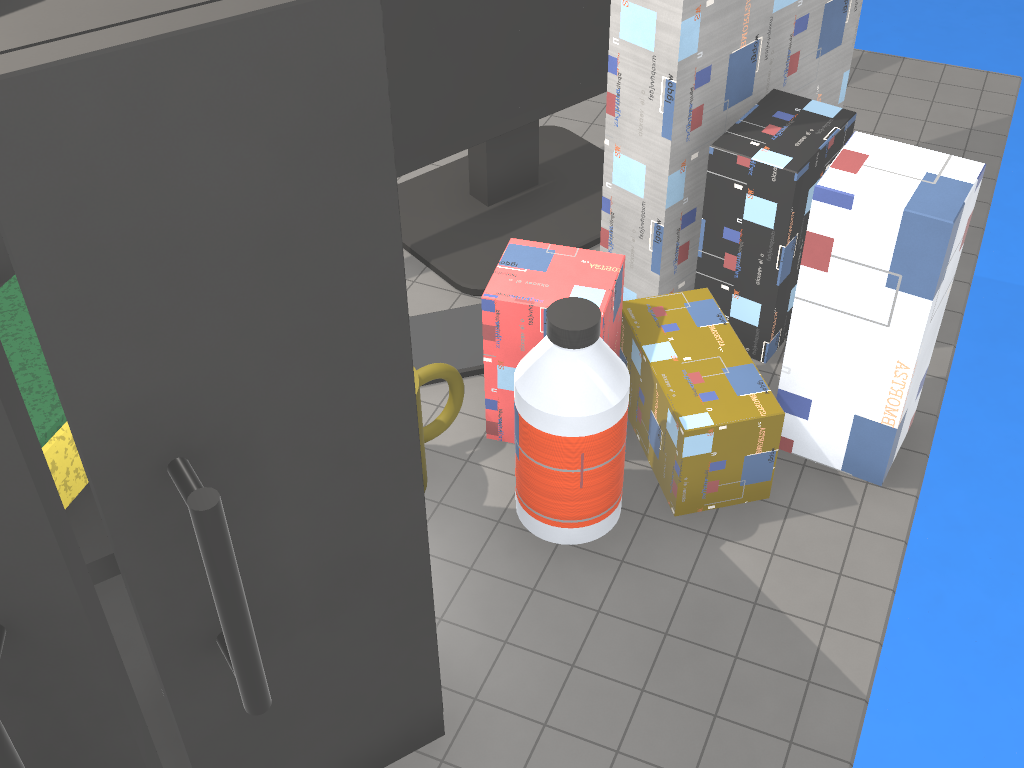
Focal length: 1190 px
point-to-point distance the spot at pixel (559, 122)–the bottle near (570, 428) (m)	0.530
point-to-point distance the box near (871, 300)–the spot at pixel (888, 94) (m)	0.547
point-to-point distance the spot at pixel (552, 266)–the spot at pixel (196, 347) (m)	0.373
point-to-point distance the spot at pixel (301, 461)–the spot at pixel (976, 193) (m)	0.433
the bottle near (570, 428) z distance from camera (m)	0.666
